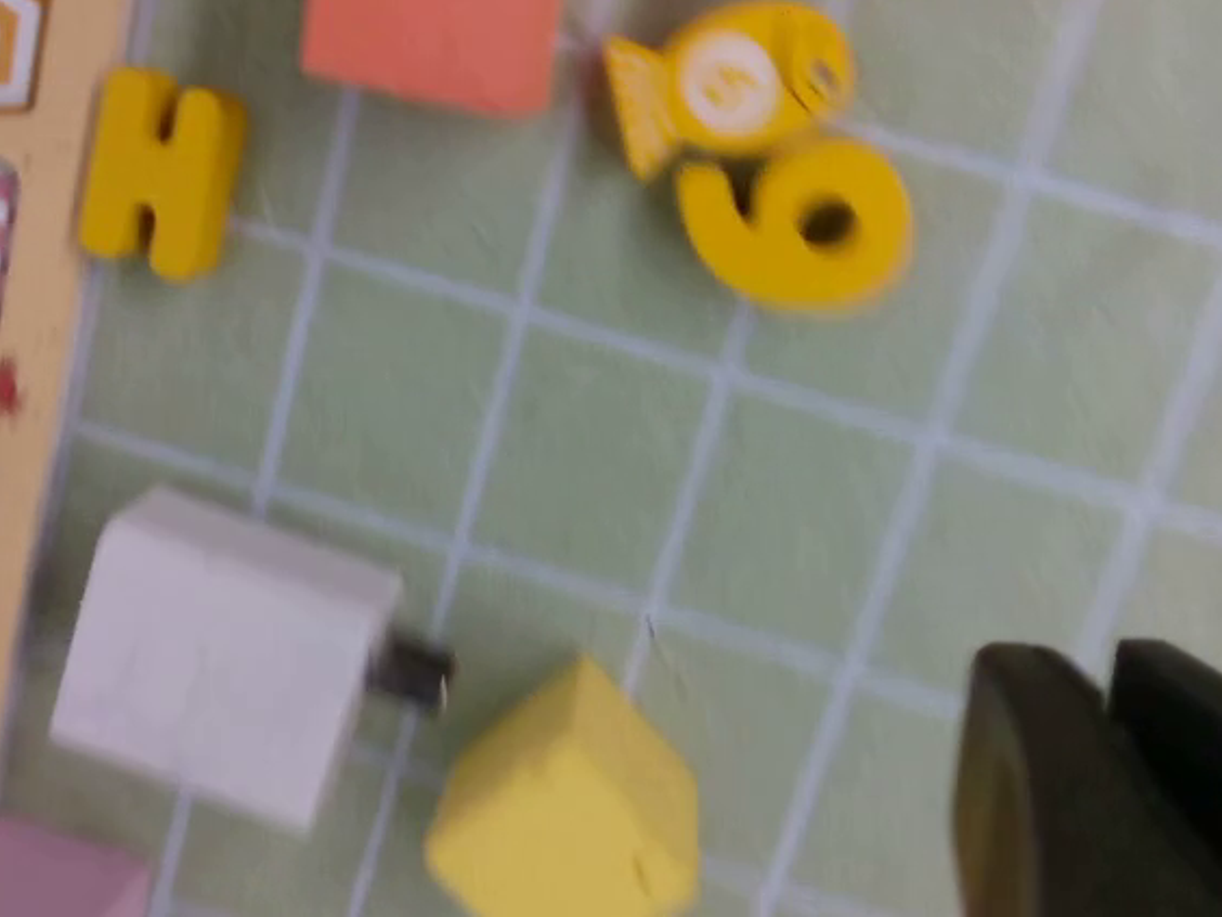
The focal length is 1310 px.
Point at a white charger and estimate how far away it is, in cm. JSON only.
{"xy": [222, 679], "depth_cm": 24.8}
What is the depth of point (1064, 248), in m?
0.23
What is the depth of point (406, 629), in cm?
25.9
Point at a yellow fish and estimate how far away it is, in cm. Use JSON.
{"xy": [729, 81], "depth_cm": 21.8}
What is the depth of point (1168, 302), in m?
0.23
